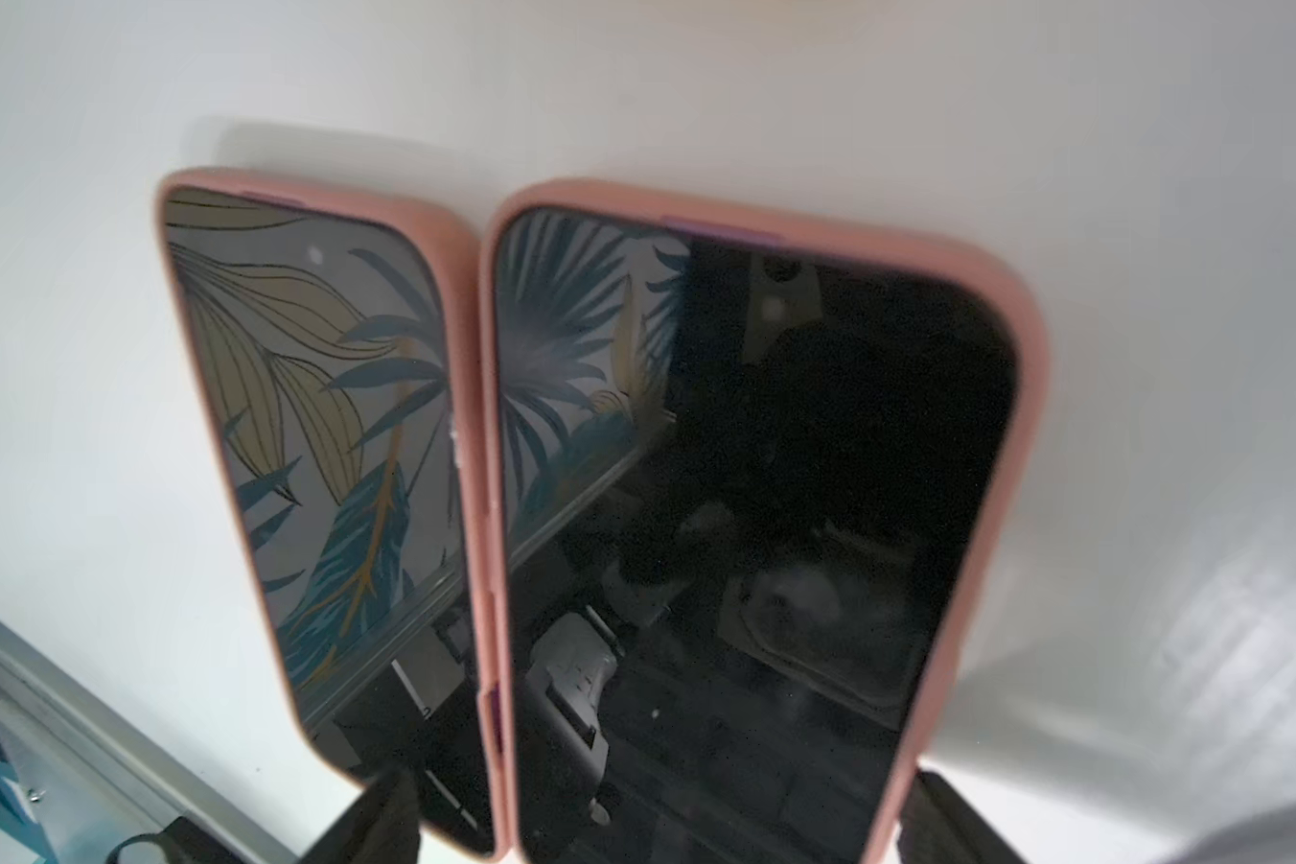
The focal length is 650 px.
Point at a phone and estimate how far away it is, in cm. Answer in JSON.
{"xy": [761, 386], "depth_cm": 8.0}
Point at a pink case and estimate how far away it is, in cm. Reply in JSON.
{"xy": [998, 291], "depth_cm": 7.1}
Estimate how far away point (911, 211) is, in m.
0.075
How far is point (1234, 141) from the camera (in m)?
0.061
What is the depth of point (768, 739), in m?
0.103
